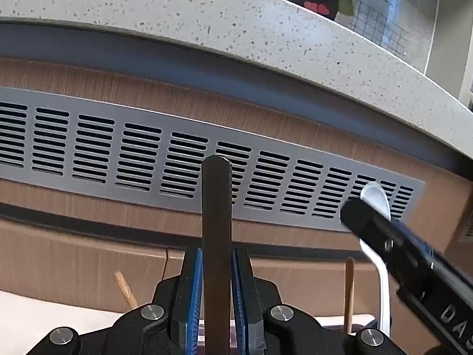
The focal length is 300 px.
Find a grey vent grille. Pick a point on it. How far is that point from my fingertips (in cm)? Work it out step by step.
Where the fingertips would meet: at (214, 253), depth ≈ 13.1 cm
Grey vent grille: at (117, 150), depth ≈ 22.4 cm
Ahead = object depth - fingertip depth = 22.4 - 13.1 = 9.3 cm
Right of the fingertips ≈ -7.7 cm
Down from the fingertips ≈ -5.5 cm
Straight-line distance = √(ahead² + right² + down²) = √(9.3² + (-7.7)² + (-5.5)²) = 13.3 cm
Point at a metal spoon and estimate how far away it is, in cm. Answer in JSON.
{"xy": [216, 237], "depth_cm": 10.6}
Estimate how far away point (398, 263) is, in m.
0.112
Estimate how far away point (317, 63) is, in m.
0.203
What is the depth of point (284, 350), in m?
0.068
